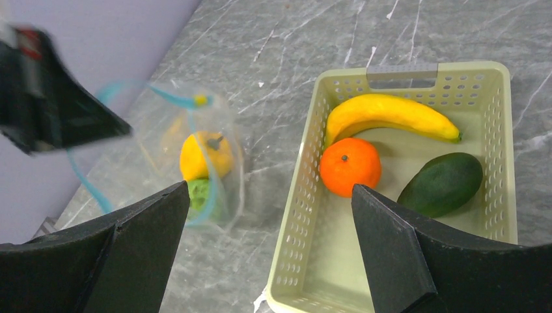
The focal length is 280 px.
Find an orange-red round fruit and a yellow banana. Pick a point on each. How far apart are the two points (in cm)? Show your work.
Orange-red round fruit: at (349, 160), depth: about 32.7 cm
Yellow banana: at (370, 111), depth: about 34.6 cm
Offset across the image: about 6.7 cm
Depth offset = 34.6 - 32.7 = 1.9 cm
Total distance = sqrt(offset across the image^2 + depth offset^2) = sqrt(6.7^2 + 1.9^2) = 7.0 cm
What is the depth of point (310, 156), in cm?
36.0
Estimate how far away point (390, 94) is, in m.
0.37
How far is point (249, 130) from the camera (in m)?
0.50
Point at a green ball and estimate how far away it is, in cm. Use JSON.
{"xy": [198, 185], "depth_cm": 39.4}
